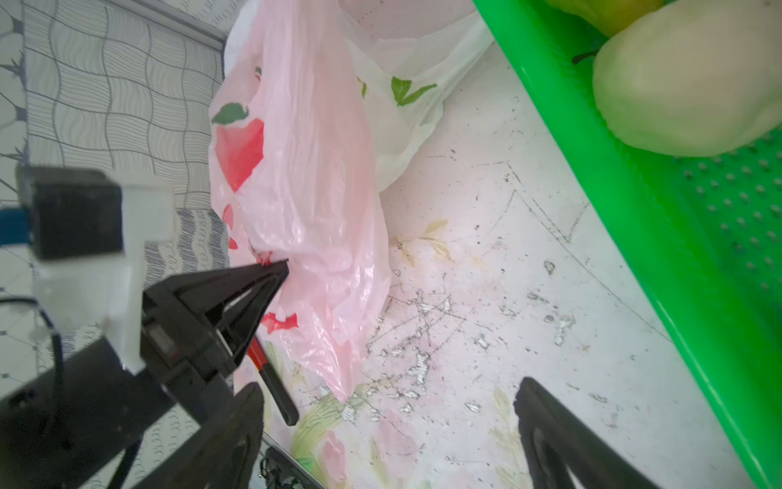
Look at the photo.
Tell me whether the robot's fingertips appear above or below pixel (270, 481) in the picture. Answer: above
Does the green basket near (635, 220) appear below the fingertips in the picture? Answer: no
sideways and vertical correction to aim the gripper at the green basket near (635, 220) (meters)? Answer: 0.106 metres to the right; 0.042 metres up
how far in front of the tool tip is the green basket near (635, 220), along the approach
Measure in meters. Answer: 0.047 metres
